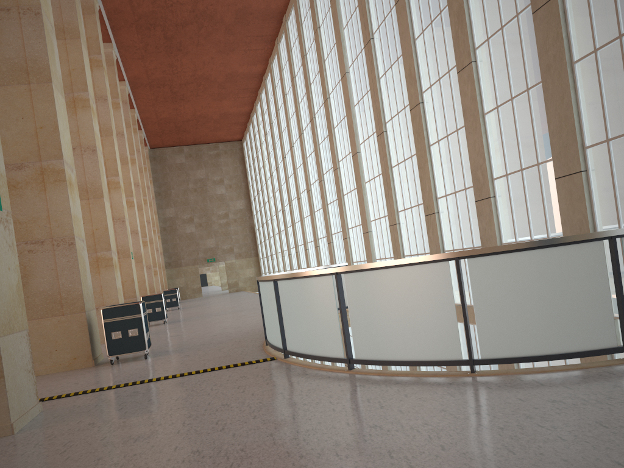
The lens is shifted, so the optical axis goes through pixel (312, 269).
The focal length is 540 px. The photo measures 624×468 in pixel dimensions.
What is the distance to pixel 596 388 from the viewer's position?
6.21m

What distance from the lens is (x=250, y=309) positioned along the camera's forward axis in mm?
28672

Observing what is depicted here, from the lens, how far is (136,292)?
89.7ft

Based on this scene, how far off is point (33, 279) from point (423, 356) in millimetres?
10953

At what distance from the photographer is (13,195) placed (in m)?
14.2

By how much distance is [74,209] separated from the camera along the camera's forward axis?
14.9m

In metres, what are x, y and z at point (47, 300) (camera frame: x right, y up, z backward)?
(-7.00, -0.81, -14.28)

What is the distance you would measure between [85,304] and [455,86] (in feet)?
38.7

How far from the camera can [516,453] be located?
184 inches

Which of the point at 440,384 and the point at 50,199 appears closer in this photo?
the point at 440,384

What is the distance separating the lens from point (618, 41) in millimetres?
9486

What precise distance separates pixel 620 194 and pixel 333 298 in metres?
5.68

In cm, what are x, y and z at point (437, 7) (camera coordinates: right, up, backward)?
(359, 748, -1537)

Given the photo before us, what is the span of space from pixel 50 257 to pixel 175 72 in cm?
2935

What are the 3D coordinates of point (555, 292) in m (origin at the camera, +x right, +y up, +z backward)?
(3.28, -0.31, -7.27)

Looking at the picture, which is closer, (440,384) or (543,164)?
(440,384)

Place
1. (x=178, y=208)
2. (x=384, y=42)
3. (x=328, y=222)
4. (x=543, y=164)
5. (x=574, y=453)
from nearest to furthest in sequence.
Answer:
1. (x=574, y=453)
2. (x=543, y=164)
3. (x=384, y=42)
4. (x=328, y=222)
5. (x=178, y=208)

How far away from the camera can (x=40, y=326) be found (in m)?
14.2

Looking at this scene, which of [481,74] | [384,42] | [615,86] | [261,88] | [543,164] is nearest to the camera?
[615,86]

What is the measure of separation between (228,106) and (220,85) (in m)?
5.65

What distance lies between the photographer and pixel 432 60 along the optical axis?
16129 mm

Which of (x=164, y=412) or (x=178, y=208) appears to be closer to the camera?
(x=164, y=412)

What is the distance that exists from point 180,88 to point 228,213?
20.9m
